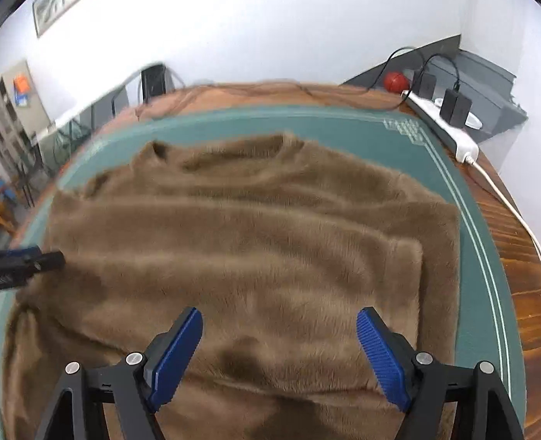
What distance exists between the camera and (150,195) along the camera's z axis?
0.748 ft

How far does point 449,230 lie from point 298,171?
0.153 meters

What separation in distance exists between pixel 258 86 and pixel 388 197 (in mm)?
480

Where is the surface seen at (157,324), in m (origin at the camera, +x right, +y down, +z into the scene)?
(-0.079, 0.070, 0.139)

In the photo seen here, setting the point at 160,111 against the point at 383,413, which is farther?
the point at 160,111

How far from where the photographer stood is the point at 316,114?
1.252ft

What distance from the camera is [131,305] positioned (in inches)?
5.85

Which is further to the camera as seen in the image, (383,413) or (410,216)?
(410,216)

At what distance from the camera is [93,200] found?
9.54 inches

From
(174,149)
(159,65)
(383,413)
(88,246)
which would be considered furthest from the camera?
(159,65)

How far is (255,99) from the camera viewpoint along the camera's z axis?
0.461 m

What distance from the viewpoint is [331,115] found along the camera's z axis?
37.7cm

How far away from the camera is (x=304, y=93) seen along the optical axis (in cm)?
46.4

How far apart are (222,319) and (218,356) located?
0.95 inches

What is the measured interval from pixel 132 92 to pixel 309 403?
8.080 ft

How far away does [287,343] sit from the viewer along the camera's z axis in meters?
0.125

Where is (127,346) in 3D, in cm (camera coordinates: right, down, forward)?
(-10.4, 8.7, 12.9)
